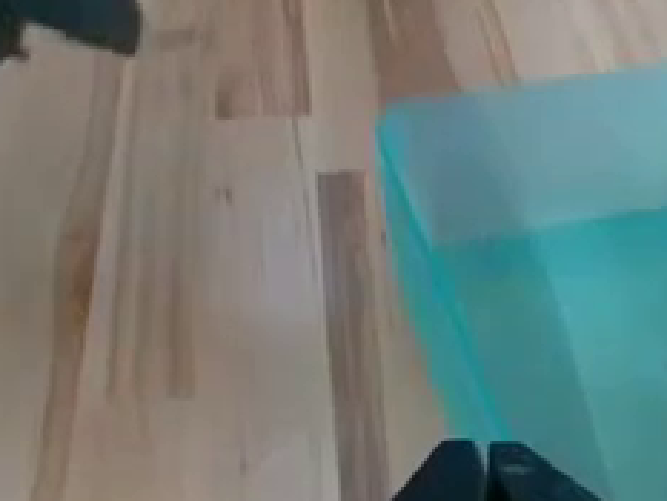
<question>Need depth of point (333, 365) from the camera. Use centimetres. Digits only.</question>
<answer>33.2</answer>
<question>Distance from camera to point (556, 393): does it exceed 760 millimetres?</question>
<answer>no</answer>
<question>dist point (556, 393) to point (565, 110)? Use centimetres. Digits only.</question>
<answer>10.4</answer>
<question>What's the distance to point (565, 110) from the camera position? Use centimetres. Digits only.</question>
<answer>34.0</answer>
